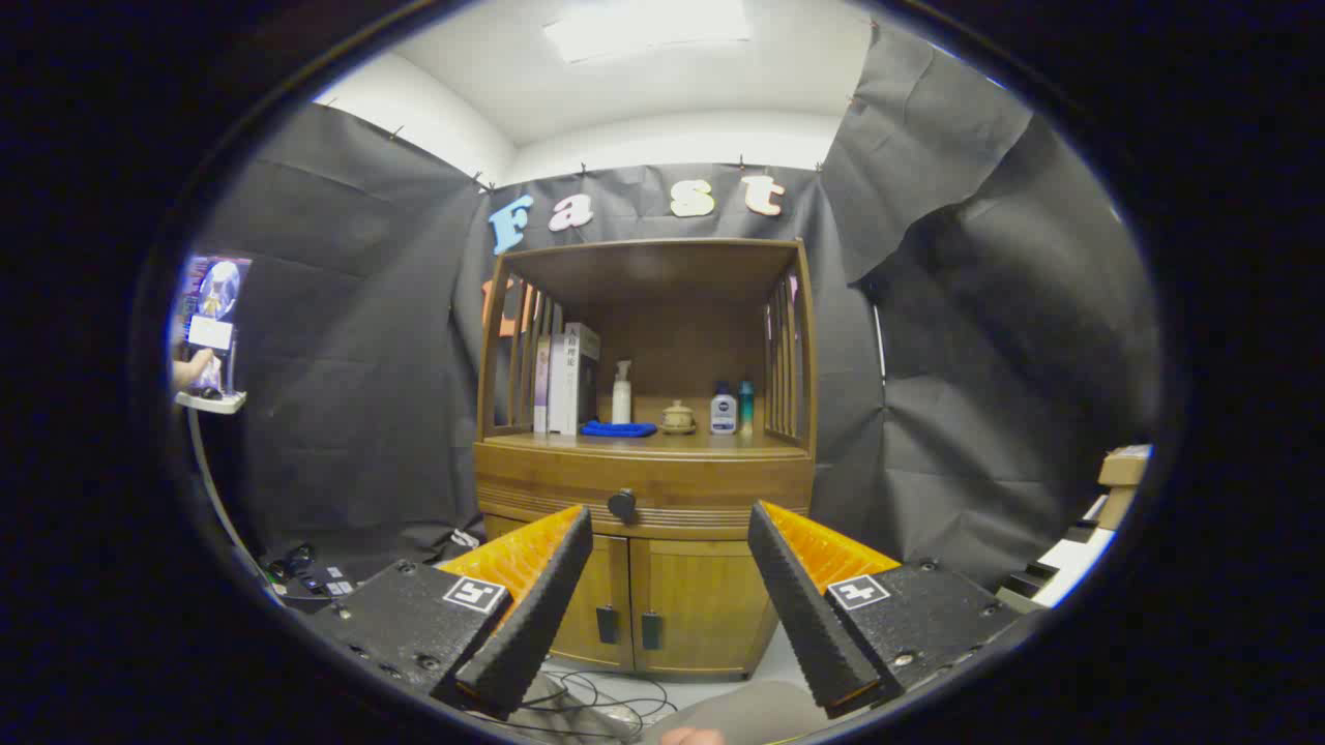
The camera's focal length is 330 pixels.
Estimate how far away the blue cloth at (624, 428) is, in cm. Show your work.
Real size ≈ 15.7 cm
Edge pixels: (582, 427), (655, 430)
Apparent size = √((655 - 582)² + (430 - 427)²) = 73 px
Distance from the camera = focal length × real size / apparent size = 330 × 15.7 / 73 = 71.0 cm
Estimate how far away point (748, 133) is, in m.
1.363
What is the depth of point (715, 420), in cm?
77.4
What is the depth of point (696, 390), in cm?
82.1
